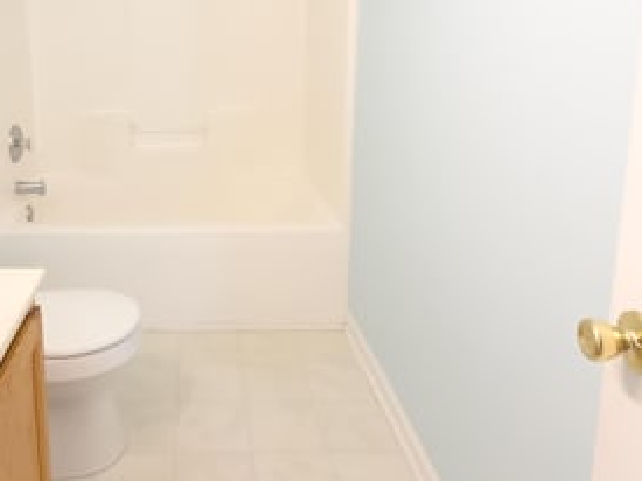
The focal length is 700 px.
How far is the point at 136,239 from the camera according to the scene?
2.74 m

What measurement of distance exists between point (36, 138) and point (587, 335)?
3.04 meters

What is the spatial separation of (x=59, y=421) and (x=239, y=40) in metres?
2.13

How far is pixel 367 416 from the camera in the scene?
7.89 ft

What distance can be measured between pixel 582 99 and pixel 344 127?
162 cm

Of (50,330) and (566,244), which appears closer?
(566,244)

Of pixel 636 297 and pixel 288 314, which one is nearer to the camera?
pixel 636 297

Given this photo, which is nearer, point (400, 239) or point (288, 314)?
point (400, 239)

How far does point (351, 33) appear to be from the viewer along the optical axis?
8.72ft

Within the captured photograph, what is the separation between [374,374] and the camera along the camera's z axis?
2563 mm

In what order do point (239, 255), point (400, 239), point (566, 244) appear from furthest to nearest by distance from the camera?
1. point (239, 255)
2. point (400, 239)
3. point (566, 244)

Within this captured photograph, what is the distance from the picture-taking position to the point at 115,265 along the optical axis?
2741mm

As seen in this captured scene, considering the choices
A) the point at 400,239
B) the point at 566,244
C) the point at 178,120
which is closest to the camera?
the point at 566,244

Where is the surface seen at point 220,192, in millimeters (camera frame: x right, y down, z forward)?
(-520, -246, 3525)

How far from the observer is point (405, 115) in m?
2.12

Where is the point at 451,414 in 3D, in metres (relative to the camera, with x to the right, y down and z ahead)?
(0.30, 0.42, 1.87)

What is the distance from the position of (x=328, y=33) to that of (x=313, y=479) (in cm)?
181

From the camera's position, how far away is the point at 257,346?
2.80m

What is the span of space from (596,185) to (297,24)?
2517mm

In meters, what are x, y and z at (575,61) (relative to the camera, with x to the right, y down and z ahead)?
(0.39, -0.29, 1.20)

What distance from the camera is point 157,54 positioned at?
3.35 meters

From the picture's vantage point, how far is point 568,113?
123 centimetres

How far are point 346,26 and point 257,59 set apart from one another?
0.86m
